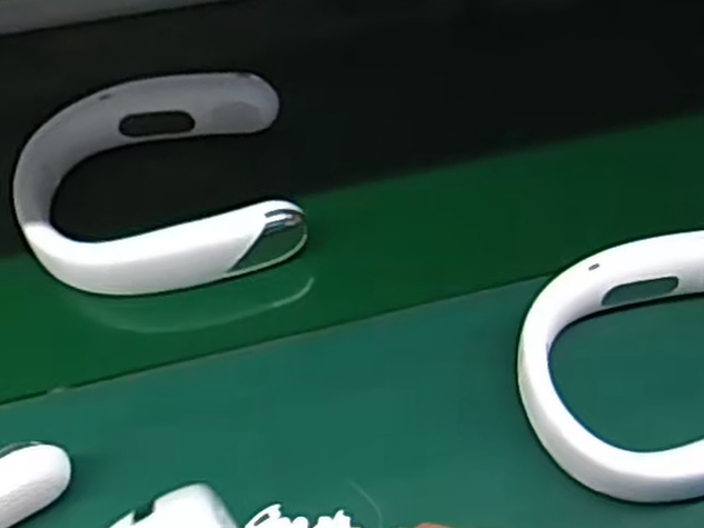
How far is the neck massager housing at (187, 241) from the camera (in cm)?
70.0
